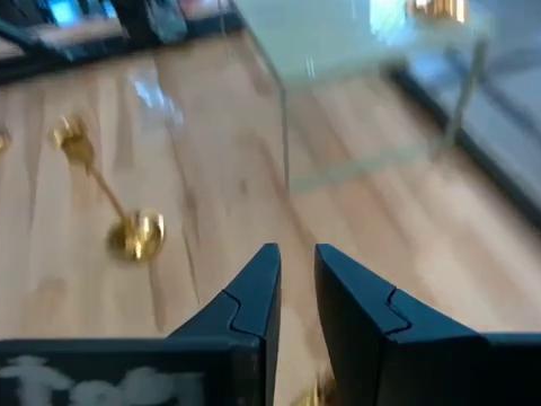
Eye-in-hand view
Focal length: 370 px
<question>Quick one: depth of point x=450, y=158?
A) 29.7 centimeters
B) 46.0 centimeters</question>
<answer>B</answer>
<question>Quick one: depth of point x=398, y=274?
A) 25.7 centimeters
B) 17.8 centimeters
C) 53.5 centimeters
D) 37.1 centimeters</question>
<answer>D</answer>
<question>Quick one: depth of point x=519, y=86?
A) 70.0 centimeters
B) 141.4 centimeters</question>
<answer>B</answer>
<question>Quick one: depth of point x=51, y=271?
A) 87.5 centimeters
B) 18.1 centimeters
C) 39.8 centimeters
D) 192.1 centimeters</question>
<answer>C</answer>
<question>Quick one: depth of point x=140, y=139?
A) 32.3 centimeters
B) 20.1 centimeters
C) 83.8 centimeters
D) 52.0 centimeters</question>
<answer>D</answer>
